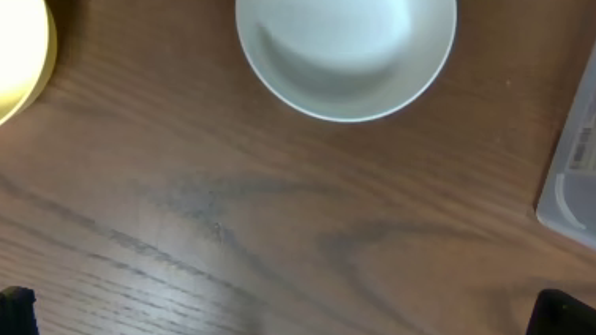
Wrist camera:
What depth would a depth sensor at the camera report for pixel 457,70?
approx. 32.7 centimeters

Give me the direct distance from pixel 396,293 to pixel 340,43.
approx. 16.1 centimeters

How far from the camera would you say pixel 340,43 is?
approx. 31.7 centimeters

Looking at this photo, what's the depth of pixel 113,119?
approx. 30.8 centimeters

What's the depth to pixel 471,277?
approx. 33.8 centimeters

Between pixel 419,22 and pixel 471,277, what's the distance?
approx. 16.4 centimeters

